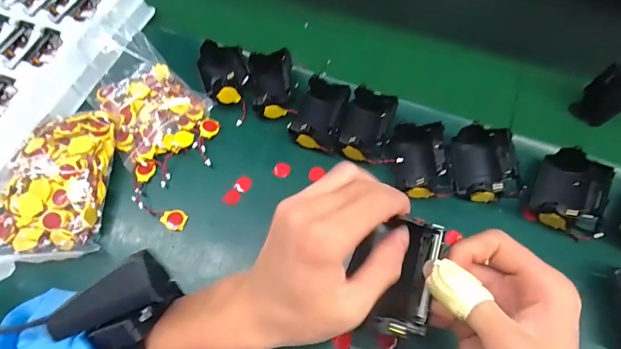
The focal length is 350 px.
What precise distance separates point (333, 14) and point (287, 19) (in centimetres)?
17.5

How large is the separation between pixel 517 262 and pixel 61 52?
0.48 meters

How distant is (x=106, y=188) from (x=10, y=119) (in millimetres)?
123

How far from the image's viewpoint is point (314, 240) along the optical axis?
0.19 meters

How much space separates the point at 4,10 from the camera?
0.43 meters

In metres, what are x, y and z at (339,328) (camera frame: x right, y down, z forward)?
(0.016, 0.087, 0.200)

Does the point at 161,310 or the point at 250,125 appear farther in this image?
the point at 250,125

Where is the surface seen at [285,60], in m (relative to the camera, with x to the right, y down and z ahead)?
(-0.027, -0.125, 0.388)

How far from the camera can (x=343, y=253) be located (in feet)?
0.63

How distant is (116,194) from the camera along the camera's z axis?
0.36 metres

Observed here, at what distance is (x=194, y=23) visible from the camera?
123.5 cm

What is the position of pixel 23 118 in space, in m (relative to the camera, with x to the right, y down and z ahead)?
(-0.292, -0.057, 0.360)

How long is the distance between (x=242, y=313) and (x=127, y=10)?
1.293ft

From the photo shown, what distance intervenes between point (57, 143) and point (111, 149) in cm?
5.0

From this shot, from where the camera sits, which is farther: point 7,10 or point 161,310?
point 7,10

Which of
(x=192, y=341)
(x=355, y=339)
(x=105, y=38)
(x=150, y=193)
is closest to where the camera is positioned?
(x=192, y=341)

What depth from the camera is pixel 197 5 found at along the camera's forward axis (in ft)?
3.96

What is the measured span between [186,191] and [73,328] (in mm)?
161

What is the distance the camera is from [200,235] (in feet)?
1.11

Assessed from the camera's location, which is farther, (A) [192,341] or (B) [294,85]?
(B) [294,85]

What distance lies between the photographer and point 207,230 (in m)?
0.34

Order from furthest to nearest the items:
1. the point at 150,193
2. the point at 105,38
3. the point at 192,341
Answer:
the point at 105,38 → the point at 150,193 → the point at 192,341

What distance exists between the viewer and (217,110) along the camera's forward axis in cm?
39.5
